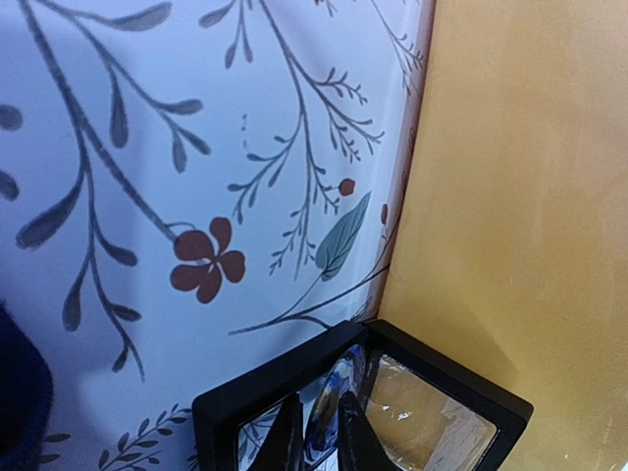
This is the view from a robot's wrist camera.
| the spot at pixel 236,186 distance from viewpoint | 67 mm |
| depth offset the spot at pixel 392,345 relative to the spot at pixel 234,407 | 44 mm |
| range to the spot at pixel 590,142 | 76 mm |
